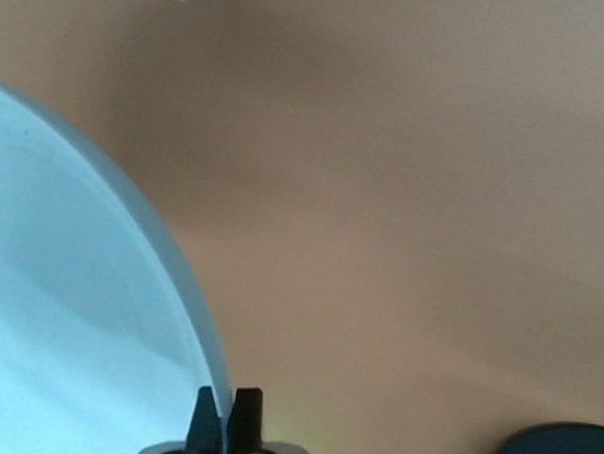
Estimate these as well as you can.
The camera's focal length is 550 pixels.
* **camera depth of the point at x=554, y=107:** 0.35 meters
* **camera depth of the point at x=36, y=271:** 0.19 meters
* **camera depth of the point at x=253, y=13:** 0.37 meters
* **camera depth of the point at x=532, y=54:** 0.34 meters
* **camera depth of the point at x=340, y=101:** 0.39 meters
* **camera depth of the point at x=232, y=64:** 0.40 meters
